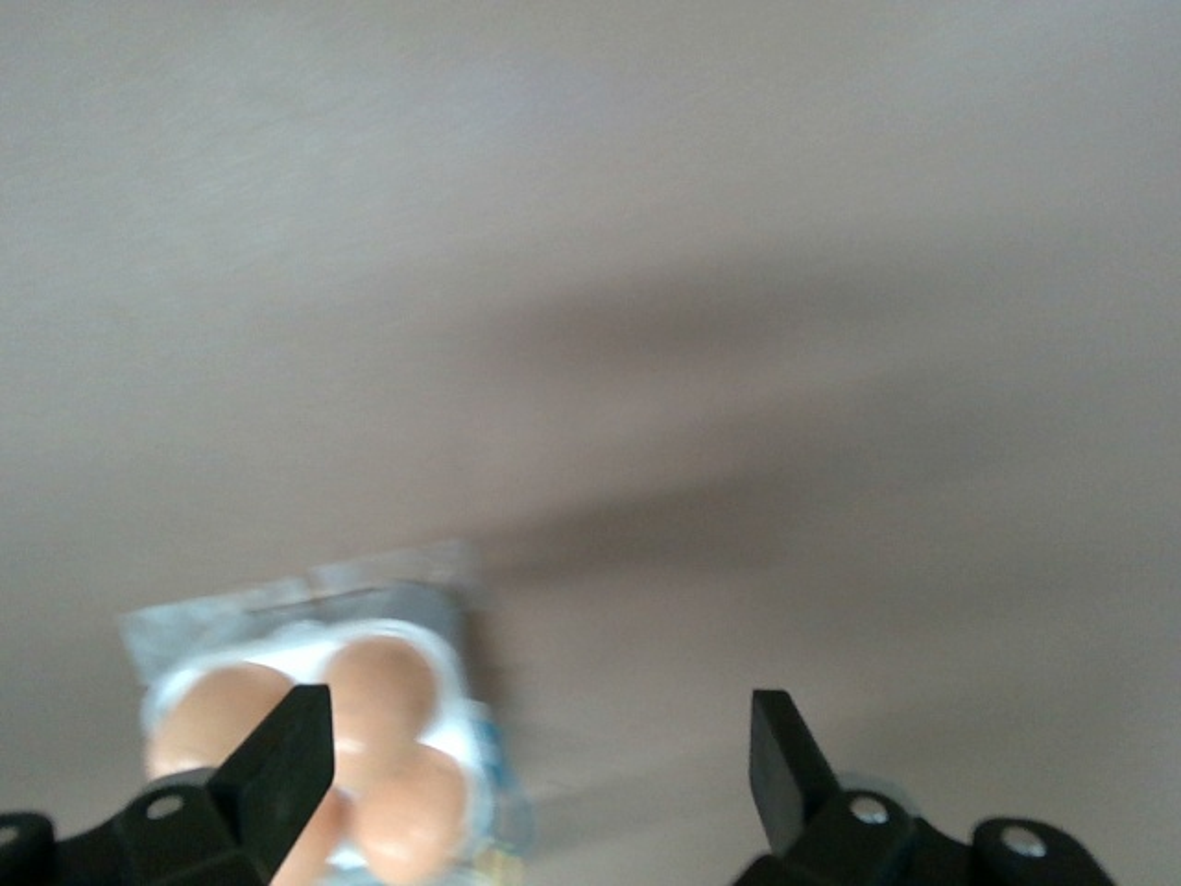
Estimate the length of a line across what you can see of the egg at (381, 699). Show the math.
Actual span ≈ 4.4 cm
Edge pixels: (374, 638), (391, 773)
Span in the image = √((391 - 374)² + (773 - 638)²) = 136 px
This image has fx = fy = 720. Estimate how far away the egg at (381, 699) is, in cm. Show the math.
Distance = focal length × actual span / span in the image = 720 × 4.4 / 136 = 23.3 cm
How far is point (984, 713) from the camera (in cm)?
30.3
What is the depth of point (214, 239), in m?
0.228
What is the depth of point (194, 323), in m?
0.235
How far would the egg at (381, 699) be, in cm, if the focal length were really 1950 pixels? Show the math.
Distance = focal length × actual span / span in the image = 1950 × 4.4 / 136 = 63.1 cm
